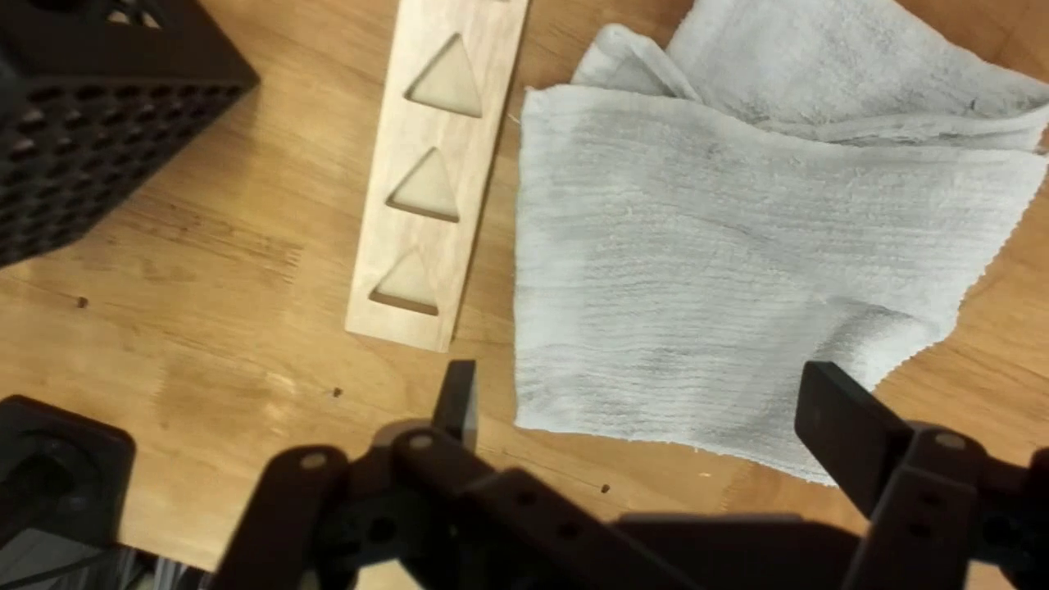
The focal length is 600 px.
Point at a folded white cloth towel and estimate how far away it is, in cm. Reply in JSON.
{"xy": [729, 237], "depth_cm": 27.8}
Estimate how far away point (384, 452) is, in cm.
11.5
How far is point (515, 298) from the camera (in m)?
0.297
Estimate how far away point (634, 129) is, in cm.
26.6
